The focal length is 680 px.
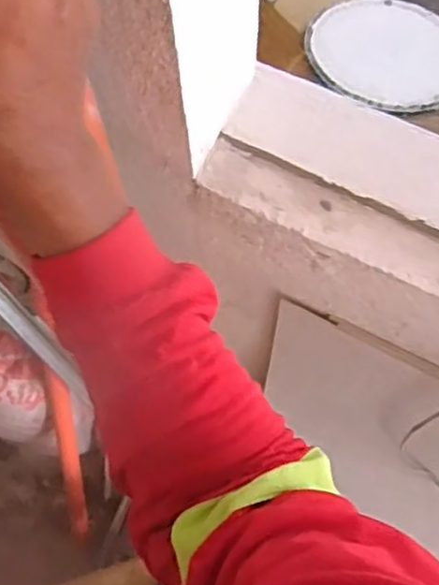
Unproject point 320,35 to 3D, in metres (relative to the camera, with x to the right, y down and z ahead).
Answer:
(0.189, -0.481, 1.251)

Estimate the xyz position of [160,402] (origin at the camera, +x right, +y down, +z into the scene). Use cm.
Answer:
(-3.1, 5.8, 35.9)

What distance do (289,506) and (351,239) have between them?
33.1 cm

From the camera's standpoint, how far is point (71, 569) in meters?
1.909

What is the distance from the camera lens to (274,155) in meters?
0.645

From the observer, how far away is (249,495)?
13.79 inches

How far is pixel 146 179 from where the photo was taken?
0.697m

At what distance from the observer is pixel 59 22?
27.4 cm

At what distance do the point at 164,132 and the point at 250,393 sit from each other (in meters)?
0.291

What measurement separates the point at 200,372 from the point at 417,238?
1.083 ft

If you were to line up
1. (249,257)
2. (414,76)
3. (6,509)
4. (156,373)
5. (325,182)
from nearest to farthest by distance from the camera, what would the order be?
(156,373)
(325,182)
(249,257)
(414,76)
(6,509)

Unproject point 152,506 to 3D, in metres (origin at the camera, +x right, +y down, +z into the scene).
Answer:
(-0.038, 0.122, 0.390)

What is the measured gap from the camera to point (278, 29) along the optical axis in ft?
4.164

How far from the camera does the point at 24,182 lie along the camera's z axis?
0.296 metres

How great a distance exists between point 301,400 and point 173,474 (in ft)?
2.364

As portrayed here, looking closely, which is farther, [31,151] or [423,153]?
[423,153]

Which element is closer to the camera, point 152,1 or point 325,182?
point 152,1

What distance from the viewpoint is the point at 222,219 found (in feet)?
2.251

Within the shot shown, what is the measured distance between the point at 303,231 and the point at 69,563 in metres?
1.612

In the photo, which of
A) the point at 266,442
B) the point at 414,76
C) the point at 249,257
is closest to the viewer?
the point at 266,442

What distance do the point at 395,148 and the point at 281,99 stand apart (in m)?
0.120

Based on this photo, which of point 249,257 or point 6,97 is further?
point 249,257

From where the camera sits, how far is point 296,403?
1089 mm
